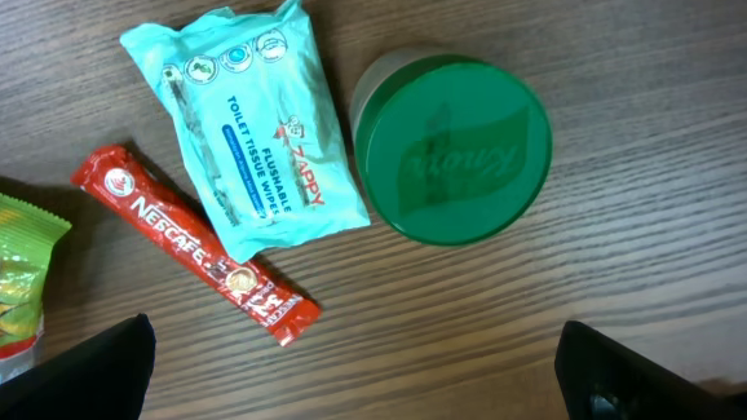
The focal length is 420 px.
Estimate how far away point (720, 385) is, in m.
0.310
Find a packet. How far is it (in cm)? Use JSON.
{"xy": [231, 70], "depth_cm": 18.0}
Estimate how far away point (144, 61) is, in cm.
18.1
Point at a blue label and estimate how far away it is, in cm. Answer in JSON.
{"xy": [234, 144], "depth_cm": 19.5}
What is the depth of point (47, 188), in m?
0.225
